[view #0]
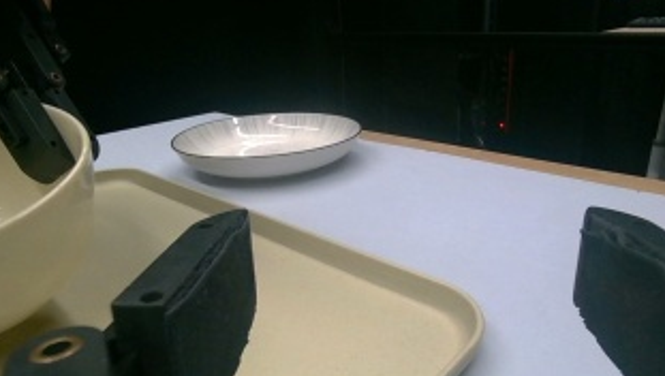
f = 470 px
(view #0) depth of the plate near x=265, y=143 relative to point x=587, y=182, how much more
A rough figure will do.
15 cm farther.
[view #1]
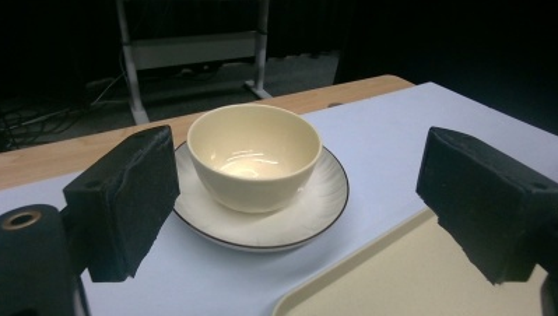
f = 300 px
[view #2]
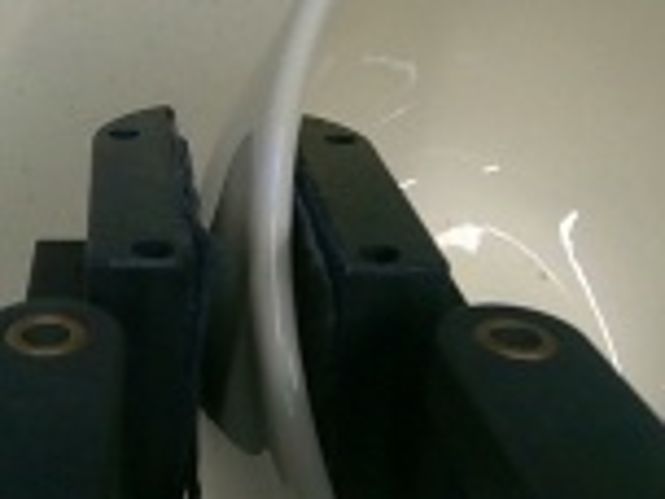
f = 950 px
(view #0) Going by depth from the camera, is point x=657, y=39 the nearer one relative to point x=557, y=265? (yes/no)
No.
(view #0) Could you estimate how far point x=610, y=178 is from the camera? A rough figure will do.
It's roughly 42 cm from the lens.
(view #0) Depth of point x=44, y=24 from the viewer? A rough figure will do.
Depth: 26 cm.
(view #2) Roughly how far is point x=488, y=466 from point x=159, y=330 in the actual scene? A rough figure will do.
Somewhere around 3 cm.
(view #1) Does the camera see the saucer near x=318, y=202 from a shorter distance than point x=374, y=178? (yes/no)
Yes.
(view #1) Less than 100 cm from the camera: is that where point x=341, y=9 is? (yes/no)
No.
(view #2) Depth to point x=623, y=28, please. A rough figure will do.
It's roughly 13 cm from the lens.
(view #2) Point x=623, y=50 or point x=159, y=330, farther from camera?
Point x=623, y=50 lies farther out.
